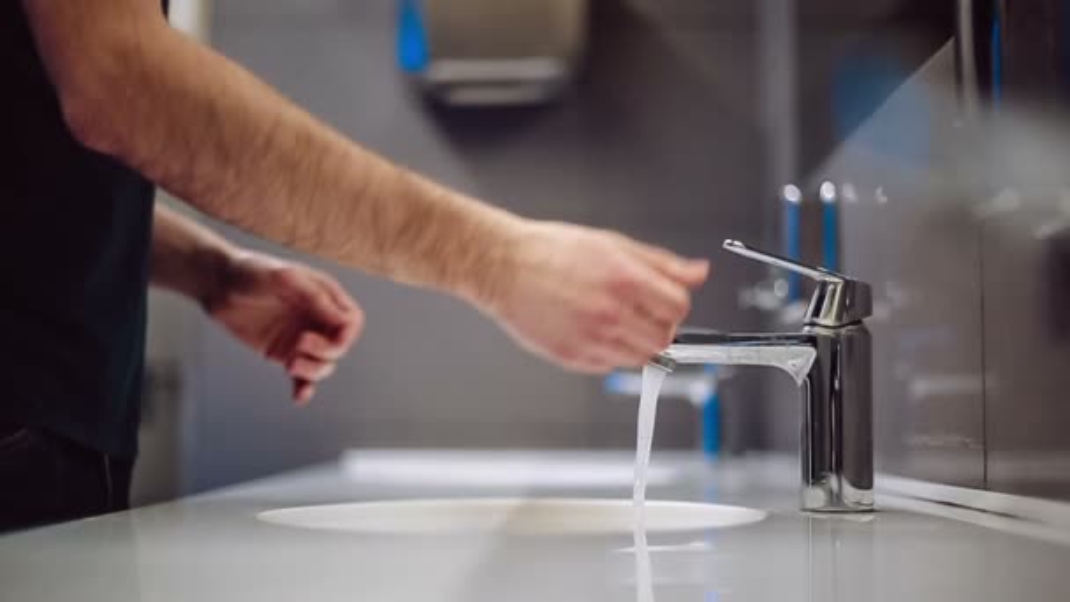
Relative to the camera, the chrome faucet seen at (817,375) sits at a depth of 1.141 metres.
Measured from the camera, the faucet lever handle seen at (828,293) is 1.137 metres away.
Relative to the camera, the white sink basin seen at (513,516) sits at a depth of 1.268 metres.
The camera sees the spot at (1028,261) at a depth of 1.053 metres.
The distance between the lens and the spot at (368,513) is 1.291 metres.
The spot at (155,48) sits 0.989 metres from the camera.
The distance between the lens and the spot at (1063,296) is 1.003 metres.
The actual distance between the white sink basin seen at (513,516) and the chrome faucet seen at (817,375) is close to 0.250 metres.
